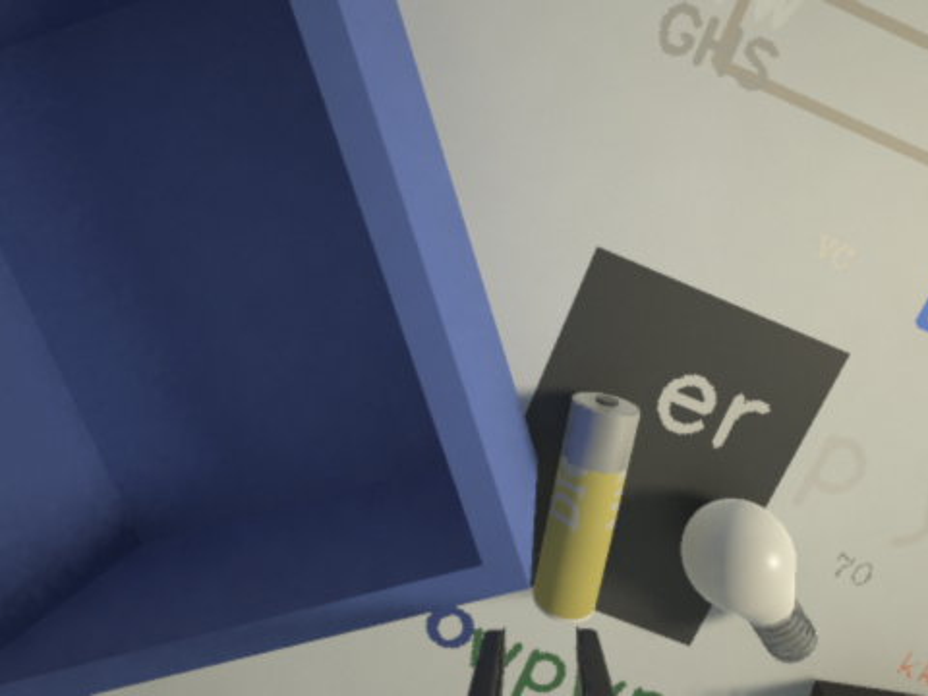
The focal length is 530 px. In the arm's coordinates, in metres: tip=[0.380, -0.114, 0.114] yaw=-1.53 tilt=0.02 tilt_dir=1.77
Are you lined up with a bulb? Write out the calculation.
Bulb: at (749, 573)
Spot straight below the gripper: (544, 472)
Gap right in the image ≈ 0.057 m
Gap up in the image ≈ -0.015 m
Image right, in the arm's axes = (cos(yaw), sin(yaw)) = (cos(-1.53), sin(-1.53)) = (0.041, -0.999)
Image up, in the arm's axes = (-sin(yaw), cos(yaw)) = (0.999, 0.041)
Move = gap right × image right + gap up × image up = 0.057 × (0.041, -0.999) + (-0.015) × (0.999, 0.041) = (-0.013, -0.058) m
New position = tip + move = (0.380, -0.114) + (-0.013, -0.058) = (0.367, -0.172) m
Distance to move = √((-0.013)² + (-0.058)²) = 0.059 m
Lined up (within 0.02 m)? 0.059 ≥ 0.02, so no
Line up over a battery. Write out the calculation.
Battery: at (584, 505)
Spot straight below the gripper: (544, 472)
Gap right in the image ≈ 0.012 m
Gap up in the image ≈ 0.000 m
Image right, in the arm's axes = (cos(yaw), sin(yaw)) = (cos(-1.53), sin(-1.53)) = (0.041, -0.999)
Image up, in the arm's axes = (-sin(yaw), cos(yaw)) = (0.999, 0.041)
Move = gap right × image right + gap up × image up = 0.012 × (0.041, -0.999) + 0.000 × (0.999, 0.041) = (0.000, -0.012) m
New position = tip + move = (0.380, -0.114) + (0.000, -0.012) = (0.380, -0.126) m
Distance to move = √(0.000² + (-0.012)²) = 0.012 m
Lined up already (within 0.02 m)? 0.012 < 0.02, so yes
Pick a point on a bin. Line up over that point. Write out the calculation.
Bin: at (196, 345)
Spot straight below the gripper: (544, 472)
Gap right in the image ≈ -0.110 m
Gap up in the image ≈ 0.045 m
Image right, in the arm's axes = (cos(yaw), sin(yaw)) = (cos(-1.53), sin(-1.53)) = (0.041, -0.999)
Image up, in the arm's axes = (-sin(yaw), cos(yaw)) = (0.999, 0.041)
Move = gap right × image right + gap up × image up = -0.110 × (0.041, -0.999) + 0.045 × (0.999, 0.041) = (0.040, 0.112) m
New position = tip + move = (0.380, -0.114) + (0.040, 0.112) = (0.420, -0.002) m
Distance to move = √(0.040² + 0.112²) = 0.119 m
Lined up already (within 0.02 m)? 0.119 ≥ 0.02, so no
